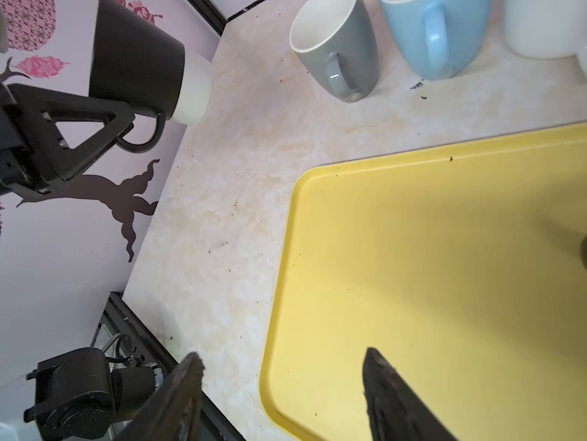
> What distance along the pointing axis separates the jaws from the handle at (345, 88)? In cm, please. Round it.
25 centimetres
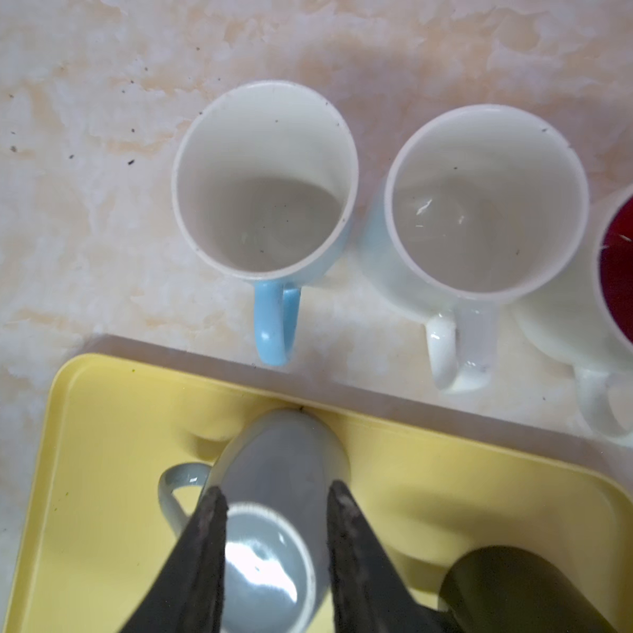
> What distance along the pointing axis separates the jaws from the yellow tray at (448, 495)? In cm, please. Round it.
8 centimetres
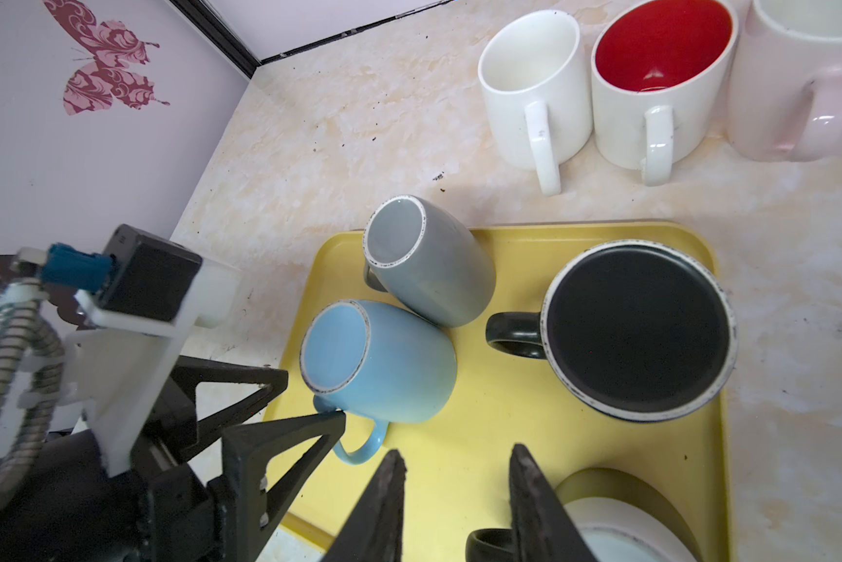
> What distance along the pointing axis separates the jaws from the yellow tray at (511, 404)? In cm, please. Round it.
13 centimetres
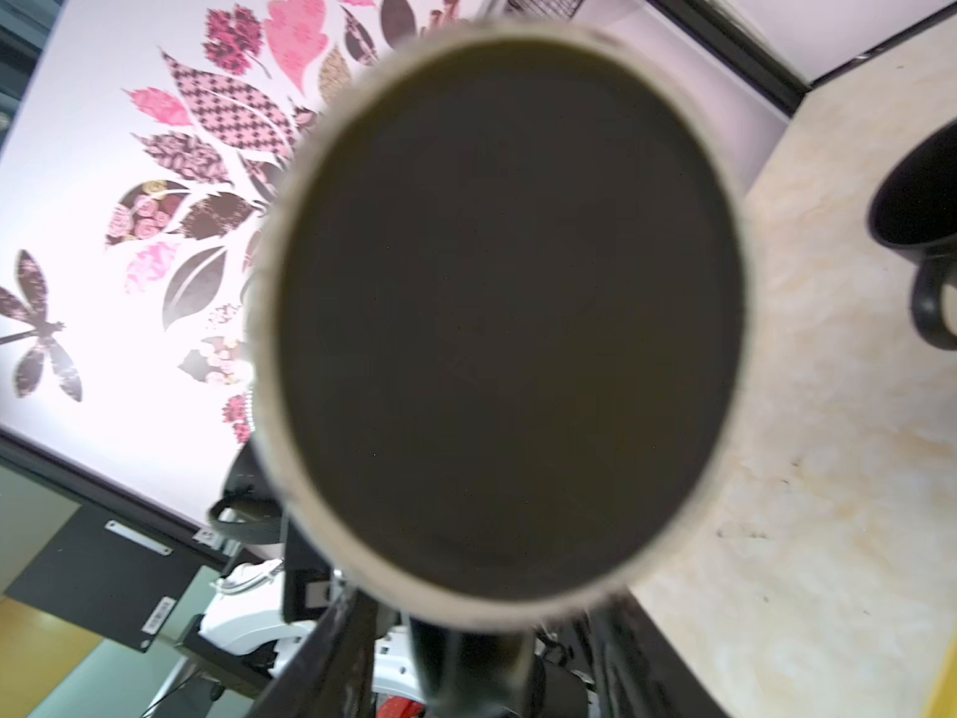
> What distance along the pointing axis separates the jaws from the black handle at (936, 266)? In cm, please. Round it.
16 centimetres
